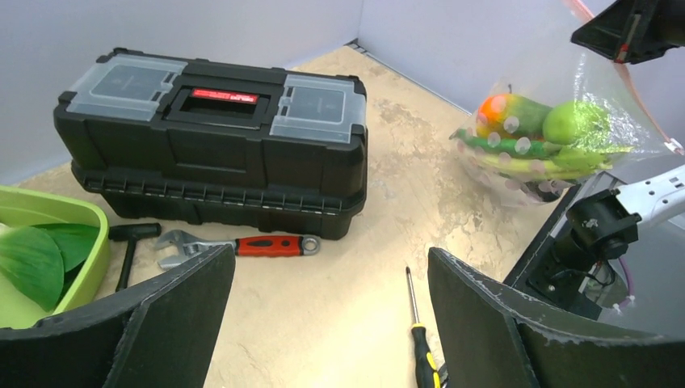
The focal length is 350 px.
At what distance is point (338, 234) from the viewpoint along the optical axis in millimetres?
579

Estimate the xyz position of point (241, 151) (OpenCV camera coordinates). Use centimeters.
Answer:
(-13.5, -5.7, 44.8)

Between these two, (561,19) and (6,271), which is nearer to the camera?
(6,271)

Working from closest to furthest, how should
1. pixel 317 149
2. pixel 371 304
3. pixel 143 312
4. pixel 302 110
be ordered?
1. pixel 143 312
2. pixel 317 149
3. pixel 302 110
4. pixel 371 304

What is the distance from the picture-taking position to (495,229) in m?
0.65

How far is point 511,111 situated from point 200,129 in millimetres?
478

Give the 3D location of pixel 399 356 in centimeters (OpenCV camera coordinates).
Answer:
(7.4, 22.5, 48.8)

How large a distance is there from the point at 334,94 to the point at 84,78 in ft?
1.13

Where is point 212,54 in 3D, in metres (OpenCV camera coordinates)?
(-0.293, -0.308, 0.758)

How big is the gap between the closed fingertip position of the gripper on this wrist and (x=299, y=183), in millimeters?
344

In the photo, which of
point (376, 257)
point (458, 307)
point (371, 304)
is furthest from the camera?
point (376, 257)

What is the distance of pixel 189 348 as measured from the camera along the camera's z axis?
105 mm

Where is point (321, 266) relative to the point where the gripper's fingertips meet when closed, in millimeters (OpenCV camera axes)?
(-34, 89, 414)

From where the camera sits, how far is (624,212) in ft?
1.60

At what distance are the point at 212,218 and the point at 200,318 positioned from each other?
1.613ft

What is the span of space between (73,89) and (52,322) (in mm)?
514

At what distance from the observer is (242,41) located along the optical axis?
794 millimetres

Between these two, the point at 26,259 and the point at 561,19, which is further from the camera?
the point at 561,19

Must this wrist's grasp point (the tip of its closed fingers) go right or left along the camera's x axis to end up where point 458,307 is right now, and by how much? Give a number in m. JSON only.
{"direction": "right", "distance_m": 0.042}

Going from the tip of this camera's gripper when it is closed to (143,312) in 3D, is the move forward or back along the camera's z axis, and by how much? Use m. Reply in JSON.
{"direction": "back", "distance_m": 0.067}

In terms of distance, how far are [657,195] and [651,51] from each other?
0.22 metres

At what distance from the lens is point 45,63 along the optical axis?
558 mm

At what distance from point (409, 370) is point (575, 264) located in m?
0.33

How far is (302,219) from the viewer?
549 mm

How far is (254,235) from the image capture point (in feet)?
1.91

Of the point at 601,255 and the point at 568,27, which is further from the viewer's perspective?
the point at 568,27

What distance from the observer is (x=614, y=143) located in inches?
18.81
